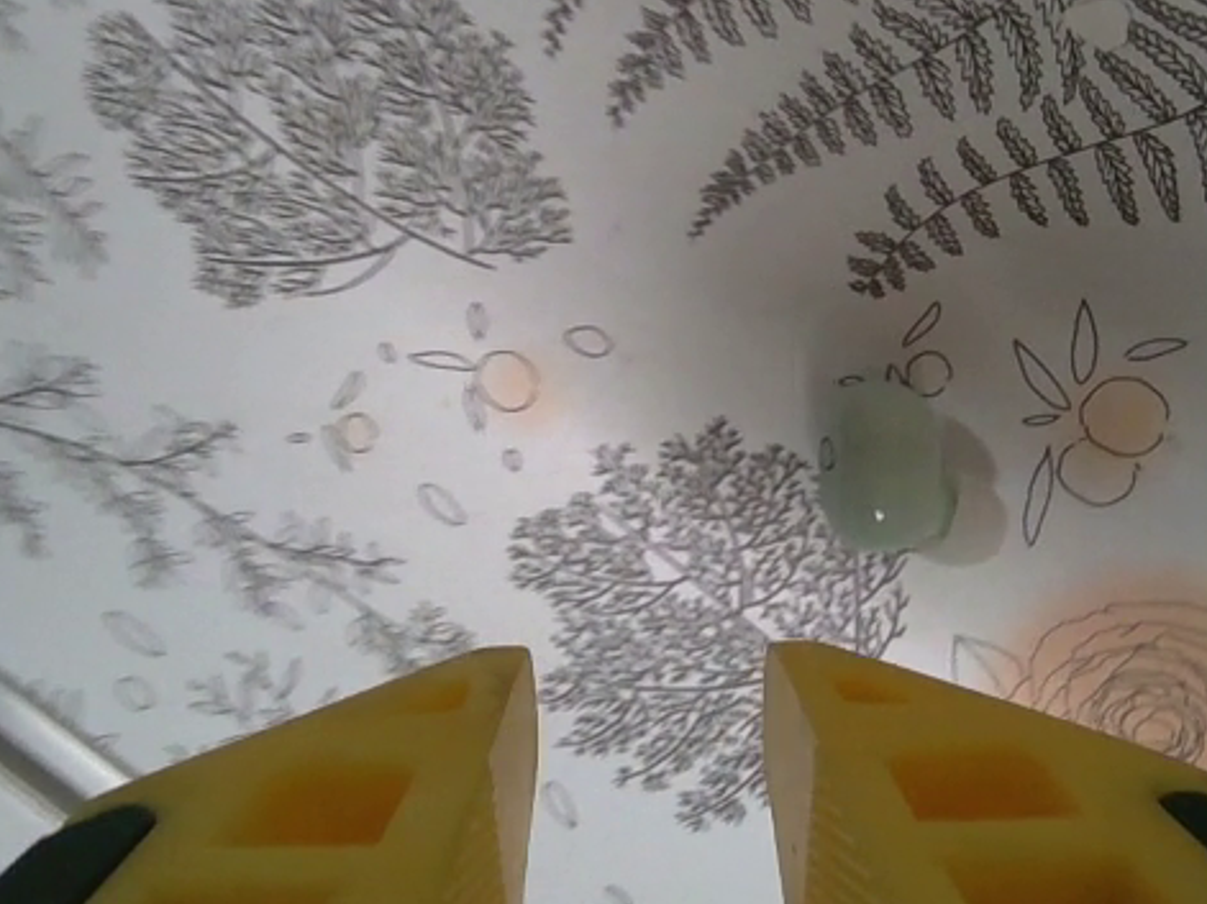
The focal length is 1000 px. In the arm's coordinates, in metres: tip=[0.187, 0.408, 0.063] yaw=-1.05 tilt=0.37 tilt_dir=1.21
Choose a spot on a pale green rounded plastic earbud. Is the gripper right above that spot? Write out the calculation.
Pale green rounded plastic earbud: pixel (882, 477)
Where the gripper would land: (726, 511)
Offset right in the picture ≈ 0.021 m
Offset up in the picture ≈ 0.010 m
Picture right, in the arm's axes = (cos(yaw), sin(yaw)) = (cos(-1.05), sin(-1.05)) = (0.498, -0.867)
Picture up, in the arm's axes = (-sin(yaw), cos(yaw)) = (0.867, 0.498)
Move = offset right * picture right + offset up * picture up = 0.021 * (0.498, -0.867) + 0.010 * (0.867, 0.498) = (0.019, -0.013) m
New position = tip + move = (0.187, 0.408) + (0.019, -0.013) = (0.206, 0.395) m
Distance to move = sqrt(0.019^2 + (-0.013)^2) = 0.023 m
Lined up (within 0.02 m)? 0.023 >= 0.02, so no
